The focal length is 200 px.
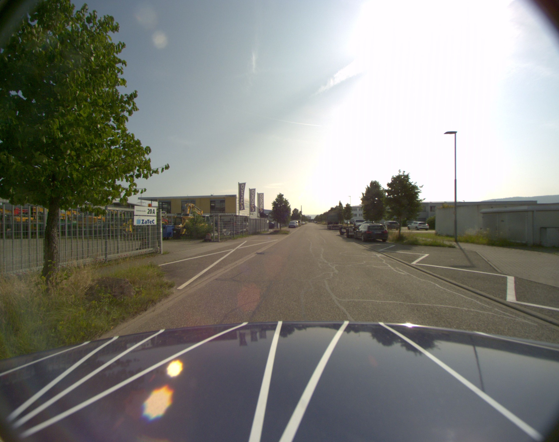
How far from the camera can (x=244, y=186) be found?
70.6 feet

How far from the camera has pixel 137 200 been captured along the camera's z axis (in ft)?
13.1

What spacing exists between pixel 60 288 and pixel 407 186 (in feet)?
57.8

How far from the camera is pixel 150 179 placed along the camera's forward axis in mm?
3905

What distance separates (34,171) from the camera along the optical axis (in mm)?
2805

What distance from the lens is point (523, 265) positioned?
7.52 m

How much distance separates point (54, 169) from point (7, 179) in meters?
0.43

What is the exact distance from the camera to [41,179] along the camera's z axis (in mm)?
3076

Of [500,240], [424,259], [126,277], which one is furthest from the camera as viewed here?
[500,240]

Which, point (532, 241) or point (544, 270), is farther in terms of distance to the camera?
point (532, 241)

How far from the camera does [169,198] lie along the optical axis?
158 feet

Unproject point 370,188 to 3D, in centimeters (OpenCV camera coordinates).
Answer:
(1011, -384, 2205)

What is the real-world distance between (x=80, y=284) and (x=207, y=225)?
635 inches

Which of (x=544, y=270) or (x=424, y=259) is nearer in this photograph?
(x=544, y=270)

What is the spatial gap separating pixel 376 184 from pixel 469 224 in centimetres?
906

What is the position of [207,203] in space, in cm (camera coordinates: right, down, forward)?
(-1744, -457, 4661)

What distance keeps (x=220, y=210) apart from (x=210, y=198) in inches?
167

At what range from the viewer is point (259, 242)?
54.4 ft

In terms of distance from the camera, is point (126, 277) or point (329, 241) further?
point (329, 241)

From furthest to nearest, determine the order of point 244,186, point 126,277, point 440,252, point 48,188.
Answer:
point 244,186 > point 440,252 > point 126,277 > point 48,188

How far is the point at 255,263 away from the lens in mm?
8438

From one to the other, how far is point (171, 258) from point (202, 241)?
21.0 feet

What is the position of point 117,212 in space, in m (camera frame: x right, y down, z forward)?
(-2.70, -0.17, 3.25)
